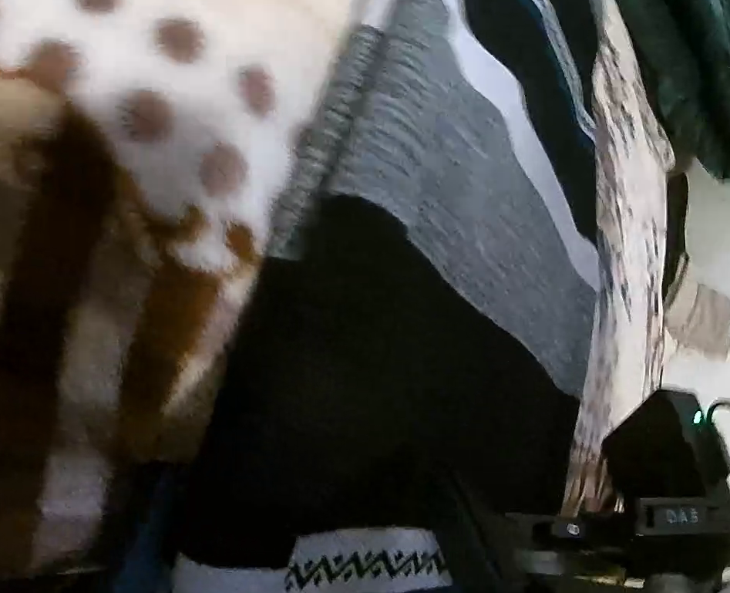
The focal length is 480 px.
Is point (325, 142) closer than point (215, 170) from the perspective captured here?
No

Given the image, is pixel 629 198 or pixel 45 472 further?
pixel 629 198

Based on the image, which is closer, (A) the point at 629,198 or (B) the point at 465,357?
(B) the point at 465,357

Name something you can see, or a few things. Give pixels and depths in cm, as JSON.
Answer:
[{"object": "sweater", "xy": [378, 376], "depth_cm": 13.1}]

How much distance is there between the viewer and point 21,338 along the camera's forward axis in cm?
7.5

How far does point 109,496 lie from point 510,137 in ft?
0.659

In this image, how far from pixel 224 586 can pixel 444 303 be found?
0.115 metres

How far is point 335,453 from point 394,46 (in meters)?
0.127

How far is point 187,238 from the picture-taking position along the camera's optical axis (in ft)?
0.341

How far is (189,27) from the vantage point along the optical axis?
102 millimetres

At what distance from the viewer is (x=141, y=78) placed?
0.308ft

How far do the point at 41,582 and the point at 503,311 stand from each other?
0.630ft

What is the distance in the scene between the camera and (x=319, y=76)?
13.4 cm

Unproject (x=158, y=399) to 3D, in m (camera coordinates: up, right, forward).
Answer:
(-0.023, -0.047, 0.098)

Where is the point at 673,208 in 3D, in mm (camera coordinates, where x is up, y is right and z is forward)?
(214, 708, 902)

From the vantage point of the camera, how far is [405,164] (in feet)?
0.484

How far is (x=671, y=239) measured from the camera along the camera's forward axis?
890 millimetres

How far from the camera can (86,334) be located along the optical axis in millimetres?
86
